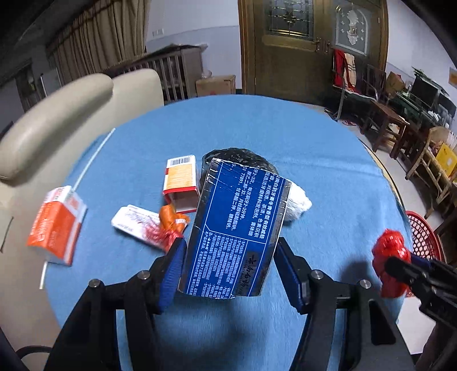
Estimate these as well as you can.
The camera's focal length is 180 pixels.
- Let's figure out how wide the blue box at (x=243, y=201) is. Reply in plain English.
- I'd say 52 millimetres.
- Now find how far the small box at (x=181, y=191) is from the blue cloth at (x=240, y=334). Reply in plain English.
- roughly 190 millimetres
- Tell me which of the small box at (x=181, y=191) and the blue cloth is more distant from the lens. Reply in plain English.
- the small box
